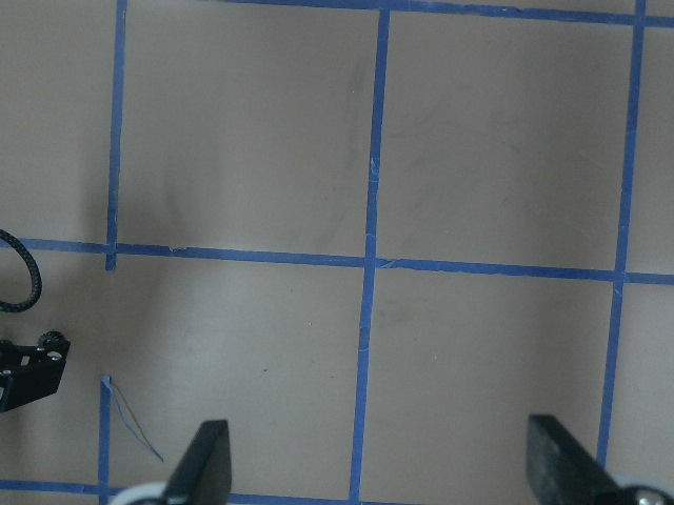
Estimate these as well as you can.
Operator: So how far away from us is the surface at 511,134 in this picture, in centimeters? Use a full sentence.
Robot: The surface at 511,134 appears at a camera distance of 45.7 centimeters.
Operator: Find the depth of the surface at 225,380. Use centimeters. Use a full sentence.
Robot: Relative to the camera, the surface at 225,380 sits at a depth of 47.1 centimeters.
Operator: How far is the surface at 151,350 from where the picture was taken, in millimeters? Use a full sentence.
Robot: From where the picture was taken, the surface at 151,350 is about 470 millimeters away.
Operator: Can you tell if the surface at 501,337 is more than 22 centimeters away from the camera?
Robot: yes
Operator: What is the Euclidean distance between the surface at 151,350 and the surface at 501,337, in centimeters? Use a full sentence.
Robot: Taking depth into account, the surface at 151,350 and the surface at 501,337 are 33.6 centimeters apart.
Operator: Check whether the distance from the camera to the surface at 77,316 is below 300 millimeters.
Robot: no
